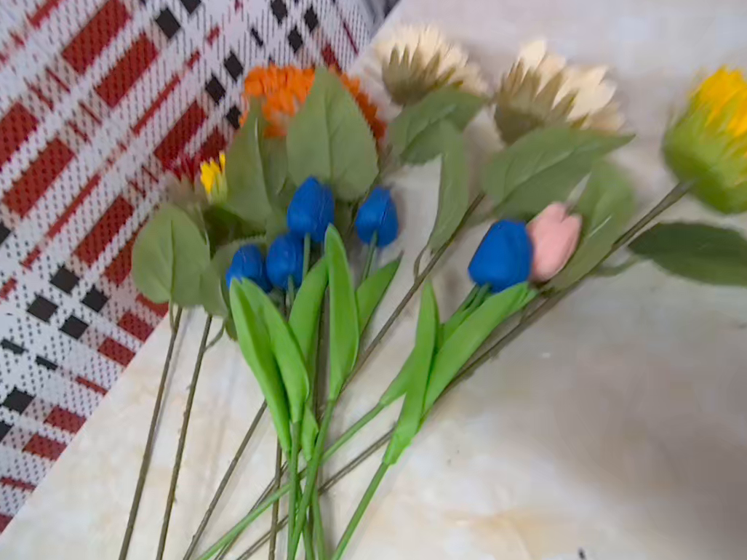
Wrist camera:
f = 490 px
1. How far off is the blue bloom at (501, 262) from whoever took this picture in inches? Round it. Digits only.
11
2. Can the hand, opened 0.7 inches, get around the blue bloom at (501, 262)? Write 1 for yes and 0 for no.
0
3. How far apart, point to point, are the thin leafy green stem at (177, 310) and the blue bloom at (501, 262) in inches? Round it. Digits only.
12
